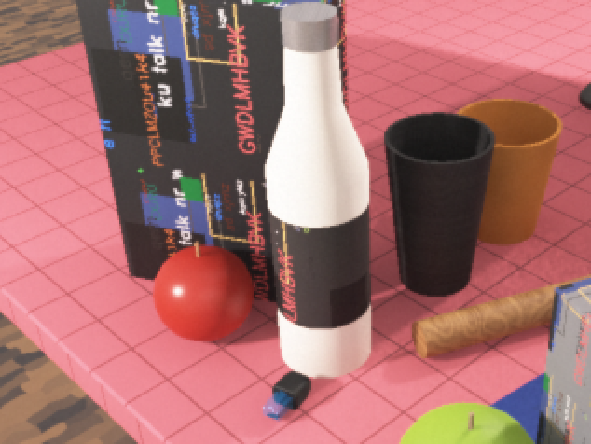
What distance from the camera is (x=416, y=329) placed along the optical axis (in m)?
0.584

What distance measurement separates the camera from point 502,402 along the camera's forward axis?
0.550m

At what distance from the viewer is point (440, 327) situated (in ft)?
1.889

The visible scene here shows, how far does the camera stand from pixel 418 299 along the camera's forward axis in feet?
2.105

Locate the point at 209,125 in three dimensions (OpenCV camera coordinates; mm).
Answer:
(-54, -61, 586)

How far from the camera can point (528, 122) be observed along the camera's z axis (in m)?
0.694

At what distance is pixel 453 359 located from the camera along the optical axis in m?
0.586

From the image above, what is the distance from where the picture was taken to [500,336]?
1.937ft

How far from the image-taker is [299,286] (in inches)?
21.44

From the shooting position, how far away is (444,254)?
24.32 inches
